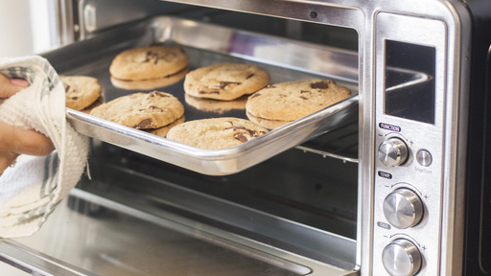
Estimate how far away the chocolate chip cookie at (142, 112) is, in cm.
84.1
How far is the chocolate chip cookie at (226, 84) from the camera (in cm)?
90.9
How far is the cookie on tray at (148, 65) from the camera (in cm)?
99.3
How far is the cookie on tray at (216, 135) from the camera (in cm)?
76.4
